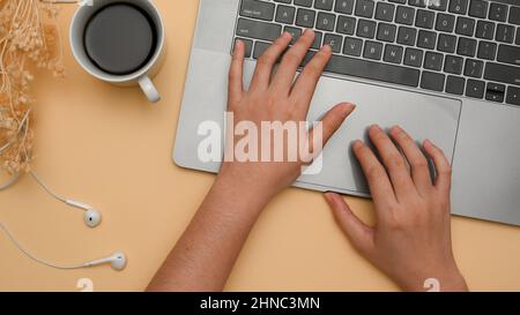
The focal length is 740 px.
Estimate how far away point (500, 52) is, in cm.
68.7
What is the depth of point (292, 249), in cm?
69.5
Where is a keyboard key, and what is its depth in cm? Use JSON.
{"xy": [373, 70], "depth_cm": 68.2}
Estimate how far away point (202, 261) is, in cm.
66.5
